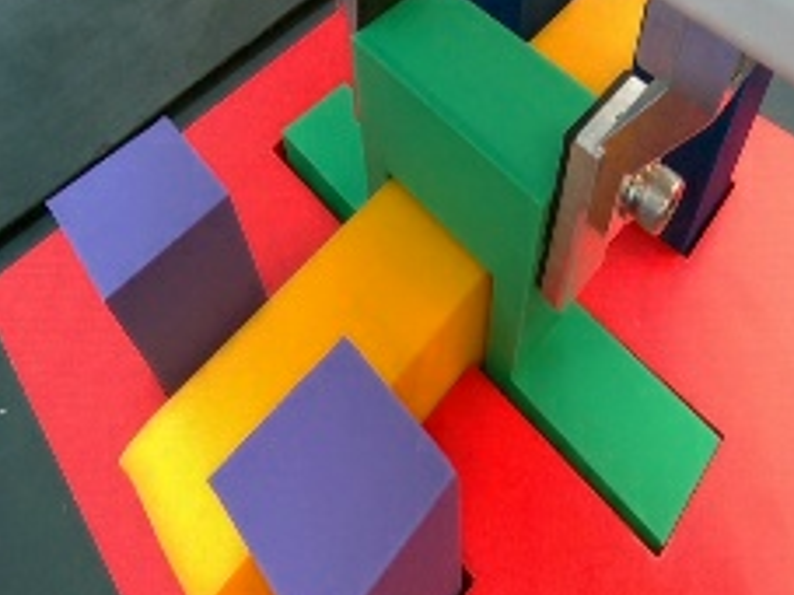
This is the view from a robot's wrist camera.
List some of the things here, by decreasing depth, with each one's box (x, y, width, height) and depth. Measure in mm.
1. dark blue block: [661, 66, 112, 190], 152 mm
2. purple block: [49, 119, 217, 273], 118 mm

